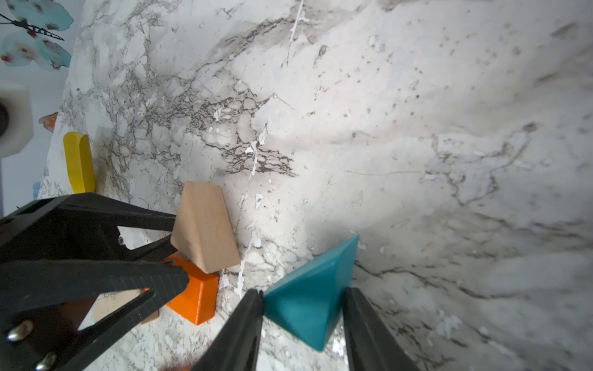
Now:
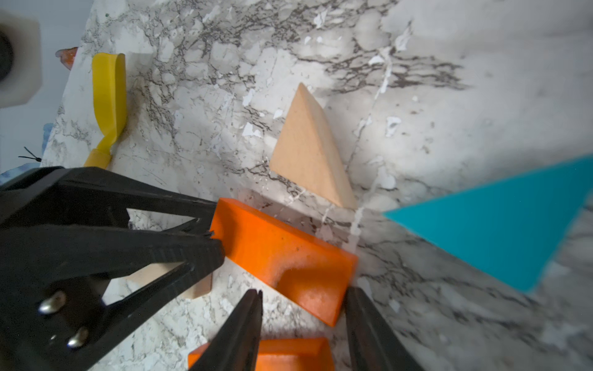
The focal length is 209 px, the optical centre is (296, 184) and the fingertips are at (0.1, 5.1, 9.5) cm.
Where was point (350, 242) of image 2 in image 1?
[238, 287]
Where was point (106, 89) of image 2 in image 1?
[74, 165]
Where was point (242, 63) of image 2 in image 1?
[172, 143]
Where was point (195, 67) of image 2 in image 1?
[142, 144]
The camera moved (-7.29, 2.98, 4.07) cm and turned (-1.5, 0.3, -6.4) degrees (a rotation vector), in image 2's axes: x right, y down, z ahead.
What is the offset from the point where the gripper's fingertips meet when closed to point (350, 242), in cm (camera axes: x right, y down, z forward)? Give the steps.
In image 1: (238, 287)
Lens distortion: small
Without the rotation = (238, 287) rotated by (1.5, -0.3, 6.4) degrees = (227, 273)
Disparity in x = 227 − 350 = -123 px
Pixels from centre = 227 − 296 = -69 px
Depth = (focal length × move right − pixels from centre × move ahead) ÷ disparity = (209 × (-7.29) − (-69) × 4.07) ÷ (-123) = (-1523.61 − (-280.83)) ÷ (-123) = -1242.78 ÷ (-123) = 10.1 cm
Right of the camera ≈ 2.6 cm
Down from the camera ≈ 2.6 cm
Offset = (right, down, depth) − fingertips = (2.6, 2.6, 10.1) − (0.1, 5.1, 9.5) = (2.5, -2.5, 0.6) cm
Is that point where the fingertips would close? no
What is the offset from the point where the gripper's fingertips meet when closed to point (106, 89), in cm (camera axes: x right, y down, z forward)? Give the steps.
In image 1: (74, 165)
Lens distortion: small, but non-square pixels can throw off triangulation
Depth ≈ 20.6 cm
Right of the camera ≈ -18.9 cm
Down from the camera ≈ -8.8 cm
Offset = (right, down, depth) − fingertips = (-18.9, -8.8, 20.6) − (0.1, 5.1, 9.5) = (-19.0, -13.9, 11.1) cm
Is that point where the fingertips would close? no
